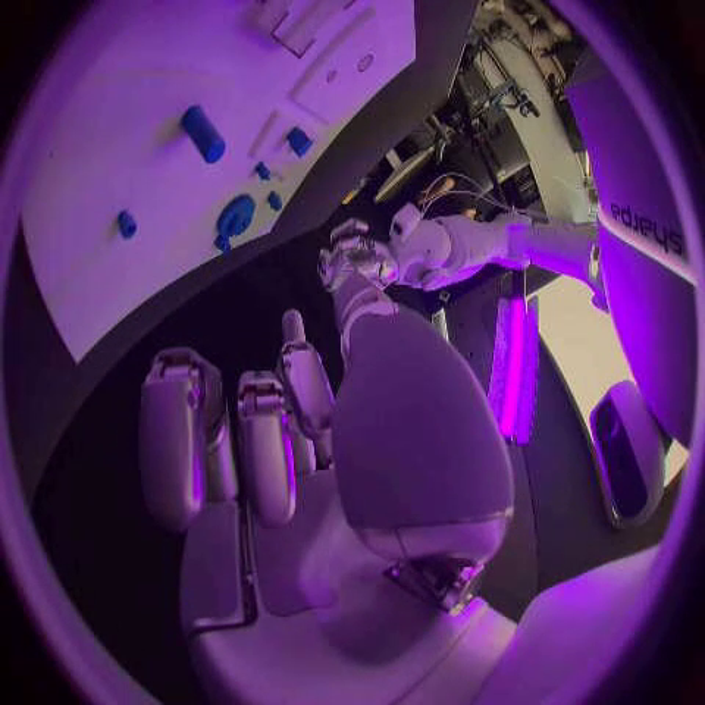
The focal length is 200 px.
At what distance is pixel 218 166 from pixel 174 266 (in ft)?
0.422

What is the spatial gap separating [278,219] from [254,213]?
120mm

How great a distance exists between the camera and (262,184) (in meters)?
0.232

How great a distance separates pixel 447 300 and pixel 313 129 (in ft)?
9.198

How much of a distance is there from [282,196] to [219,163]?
0.205 m

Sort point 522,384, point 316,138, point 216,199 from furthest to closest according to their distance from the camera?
1. point 522,384
2. point 316,138
3. point 216,199

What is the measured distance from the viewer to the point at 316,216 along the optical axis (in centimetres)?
62.9

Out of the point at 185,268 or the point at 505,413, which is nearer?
the point at 185,268

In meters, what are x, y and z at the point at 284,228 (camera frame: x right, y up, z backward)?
(-0.165, 0.264, -0.477)

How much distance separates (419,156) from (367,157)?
1085mm

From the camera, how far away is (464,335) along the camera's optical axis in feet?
6.804

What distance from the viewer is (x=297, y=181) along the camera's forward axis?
312 millimetres

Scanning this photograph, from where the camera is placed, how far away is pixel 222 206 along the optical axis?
0.197m

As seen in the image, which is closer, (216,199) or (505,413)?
(216,199)

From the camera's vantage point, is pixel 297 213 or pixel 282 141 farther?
pixel 297 213

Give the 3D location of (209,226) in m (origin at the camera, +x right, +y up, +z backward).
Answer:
(-0.179, 0.131, -0.204)

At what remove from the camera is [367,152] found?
42.6cm

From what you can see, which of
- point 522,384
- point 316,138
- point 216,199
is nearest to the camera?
point 216,199

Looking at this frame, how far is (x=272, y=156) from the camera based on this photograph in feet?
0.633

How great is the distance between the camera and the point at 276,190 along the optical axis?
28.2cm

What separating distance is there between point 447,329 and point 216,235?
2.542 metres

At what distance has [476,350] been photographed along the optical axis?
1856mm

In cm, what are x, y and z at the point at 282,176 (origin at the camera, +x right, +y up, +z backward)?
(-10.0, 22.1, -25.8)
